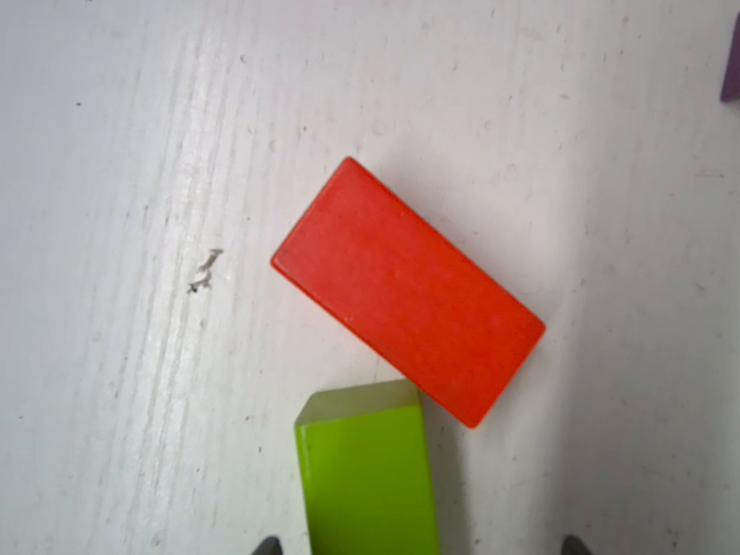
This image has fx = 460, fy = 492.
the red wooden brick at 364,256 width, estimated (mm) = 28
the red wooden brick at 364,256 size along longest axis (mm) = 59
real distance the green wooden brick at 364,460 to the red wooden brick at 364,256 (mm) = 44
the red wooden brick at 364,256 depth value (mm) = 105
